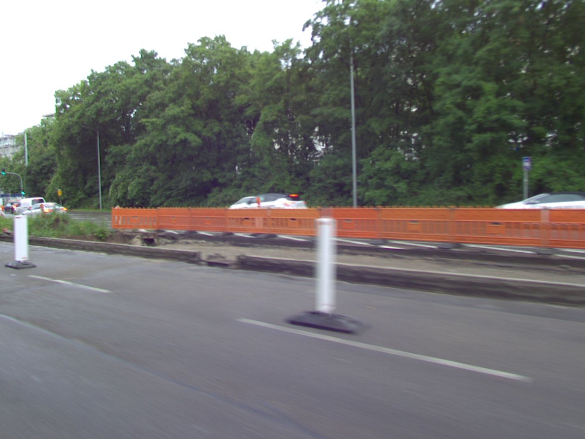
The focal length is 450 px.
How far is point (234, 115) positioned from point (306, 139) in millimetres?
6714

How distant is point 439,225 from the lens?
13.2 meters

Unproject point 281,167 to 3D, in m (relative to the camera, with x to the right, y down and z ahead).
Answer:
(-0.93, -3.83, 34.64)

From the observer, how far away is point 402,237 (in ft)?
45.6

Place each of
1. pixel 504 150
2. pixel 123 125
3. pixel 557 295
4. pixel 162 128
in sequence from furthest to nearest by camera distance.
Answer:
pixel 123 125 > pixel 162 128 > pixel 504 150 > pixel 557 295

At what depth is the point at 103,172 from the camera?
57.3 metres

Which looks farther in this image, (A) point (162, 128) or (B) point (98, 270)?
(A) point (162, 128)

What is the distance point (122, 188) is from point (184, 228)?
101 feet

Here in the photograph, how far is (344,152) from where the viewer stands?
35969 millimetres

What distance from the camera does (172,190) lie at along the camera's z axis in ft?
142

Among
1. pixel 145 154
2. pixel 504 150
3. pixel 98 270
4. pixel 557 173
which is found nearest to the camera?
pixel 98 270

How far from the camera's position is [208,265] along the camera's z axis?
1142 centimetres

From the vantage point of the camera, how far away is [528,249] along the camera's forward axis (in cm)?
1228

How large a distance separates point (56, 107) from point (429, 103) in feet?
148

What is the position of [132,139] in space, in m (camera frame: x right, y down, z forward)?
(-19.94, -9.58, 54.49)

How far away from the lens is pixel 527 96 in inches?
1084

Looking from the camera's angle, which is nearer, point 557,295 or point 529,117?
point 557,295

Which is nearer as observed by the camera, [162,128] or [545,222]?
[545,222]

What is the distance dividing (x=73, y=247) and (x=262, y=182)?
2071 cm

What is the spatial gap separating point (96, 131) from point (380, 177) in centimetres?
3726

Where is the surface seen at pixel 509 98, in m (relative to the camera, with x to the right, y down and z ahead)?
(11.60, -6.39, 25.70)

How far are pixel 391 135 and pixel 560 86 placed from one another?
10.9 m

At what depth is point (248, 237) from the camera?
58.8 feet
